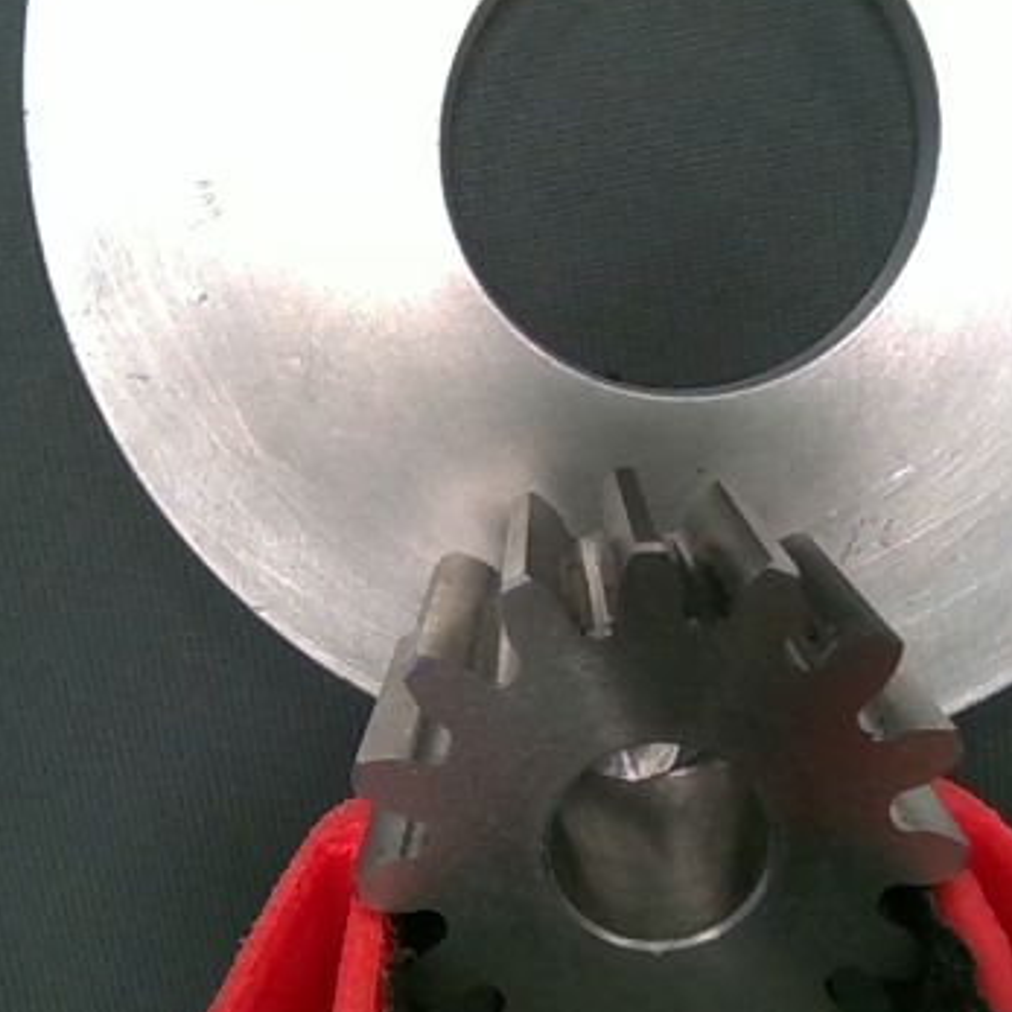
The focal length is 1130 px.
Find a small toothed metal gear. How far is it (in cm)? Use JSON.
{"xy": [654, 736], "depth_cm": 7.3}
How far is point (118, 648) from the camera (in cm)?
13.7
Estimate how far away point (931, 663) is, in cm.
13.2
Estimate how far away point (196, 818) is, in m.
0.14
